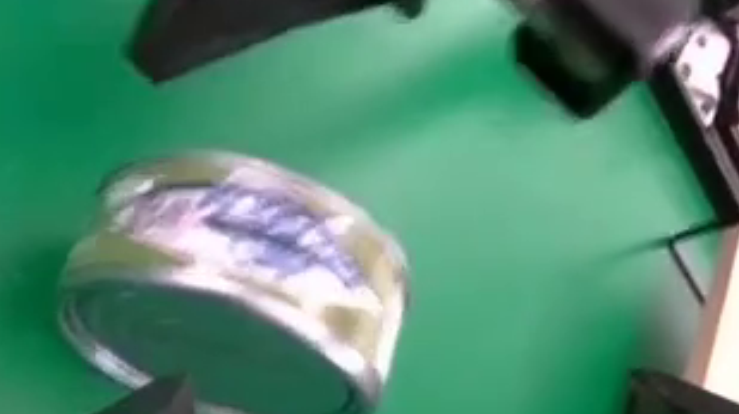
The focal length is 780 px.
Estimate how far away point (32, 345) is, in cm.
20.7
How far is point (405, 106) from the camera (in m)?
0.343
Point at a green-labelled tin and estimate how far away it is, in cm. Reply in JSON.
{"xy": [233, 283], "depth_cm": 15.9}
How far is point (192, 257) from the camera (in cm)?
16.1
